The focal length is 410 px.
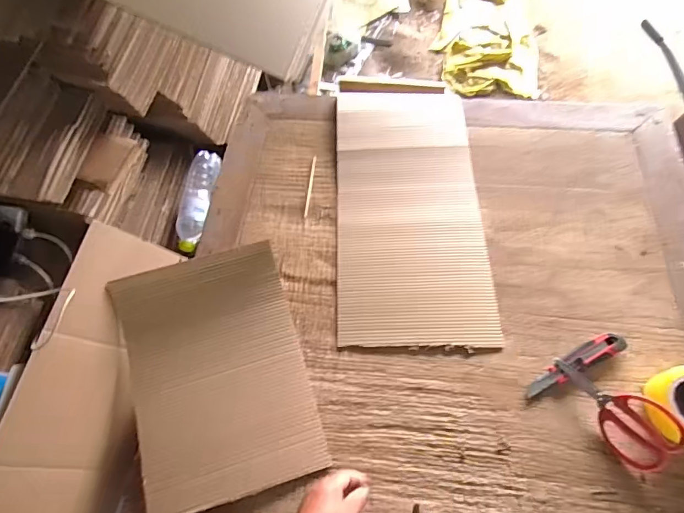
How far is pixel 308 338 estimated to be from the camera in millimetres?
739

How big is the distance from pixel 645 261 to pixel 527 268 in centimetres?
21.4

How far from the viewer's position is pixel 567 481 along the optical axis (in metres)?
0.617

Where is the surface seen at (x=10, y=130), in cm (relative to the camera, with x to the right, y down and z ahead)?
(-44.7, -17.0, 55.4)

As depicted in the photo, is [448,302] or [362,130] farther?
[362,130]

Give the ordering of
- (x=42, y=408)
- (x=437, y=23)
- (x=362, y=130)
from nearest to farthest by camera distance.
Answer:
(x=42, y=408), (x=362, y=130), (x=437, y=23)

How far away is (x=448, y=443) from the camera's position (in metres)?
0.650

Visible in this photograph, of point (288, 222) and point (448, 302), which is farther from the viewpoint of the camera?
point (288, 222)

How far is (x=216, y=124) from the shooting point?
0.901 metres

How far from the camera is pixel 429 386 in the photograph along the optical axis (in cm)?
69.2

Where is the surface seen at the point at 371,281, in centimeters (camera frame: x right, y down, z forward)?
(5.6, 4.8, 78.5)

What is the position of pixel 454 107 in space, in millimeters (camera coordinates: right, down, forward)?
(253, -336, 924)

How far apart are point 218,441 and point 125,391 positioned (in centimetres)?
17.9

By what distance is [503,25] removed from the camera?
1736 millimetres

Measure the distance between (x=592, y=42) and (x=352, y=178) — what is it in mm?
1483

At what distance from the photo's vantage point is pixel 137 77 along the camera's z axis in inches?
26.50

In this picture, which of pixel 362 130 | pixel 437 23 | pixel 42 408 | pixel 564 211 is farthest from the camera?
pixel 437 23

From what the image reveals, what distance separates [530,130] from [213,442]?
2.885ft

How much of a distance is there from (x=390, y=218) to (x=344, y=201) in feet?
0.331

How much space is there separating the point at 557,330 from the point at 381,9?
1663 mm

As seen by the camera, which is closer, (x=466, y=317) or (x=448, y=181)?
(x=466, y=317)

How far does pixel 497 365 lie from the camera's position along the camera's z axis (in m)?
0.693

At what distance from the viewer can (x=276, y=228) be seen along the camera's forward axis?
83.6cm
